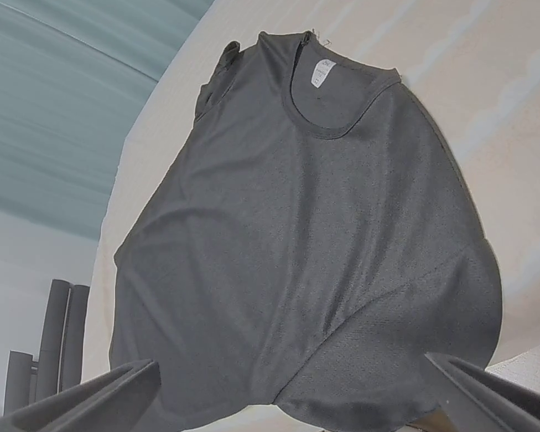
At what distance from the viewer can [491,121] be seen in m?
0.14

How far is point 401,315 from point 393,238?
4.5 cm

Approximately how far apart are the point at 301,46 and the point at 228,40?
35.8 centimetres

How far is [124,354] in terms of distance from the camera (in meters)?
0.43

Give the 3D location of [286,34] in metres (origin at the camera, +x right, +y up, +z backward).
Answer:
(0.022, 0.260, -0.371)

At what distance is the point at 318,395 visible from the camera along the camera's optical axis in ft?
0.56

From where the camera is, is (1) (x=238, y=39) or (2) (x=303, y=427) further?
(1) (x=238, y=39)

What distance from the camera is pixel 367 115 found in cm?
20.7

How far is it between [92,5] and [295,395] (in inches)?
72.00

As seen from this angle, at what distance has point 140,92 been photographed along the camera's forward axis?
1591 mm

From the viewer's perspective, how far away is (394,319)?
0.468ft

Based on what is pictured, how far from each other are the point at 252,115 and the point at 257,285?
0.22m

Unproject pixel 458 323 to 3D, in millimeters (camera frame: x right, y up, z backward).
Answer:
(97, -55, -125)

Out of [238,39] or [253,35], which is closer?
[253,35]

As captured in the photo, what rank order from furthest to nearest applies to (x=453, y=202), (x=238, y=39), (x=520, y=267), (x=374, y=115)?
(x=238, y=39) → (x=374, y=115) → (x=453, y=202) → (x=520, y=267)

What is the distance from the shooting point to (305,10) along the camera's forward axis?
1.166 feet

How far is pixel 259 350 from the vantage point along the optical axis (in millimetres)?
215

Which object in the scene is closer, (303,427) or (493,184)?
(493,184)

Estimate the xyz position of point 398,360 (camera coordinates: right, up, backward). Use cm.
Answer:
(7.2, -8.1, -14.1)

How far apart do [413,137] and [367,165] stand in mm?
38

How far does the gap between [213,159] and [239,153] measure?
6.2 centimetres

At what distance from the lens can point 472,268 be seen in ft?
0.40

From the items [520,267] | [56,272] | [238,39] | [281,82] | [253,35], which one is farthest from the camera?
[56,272]
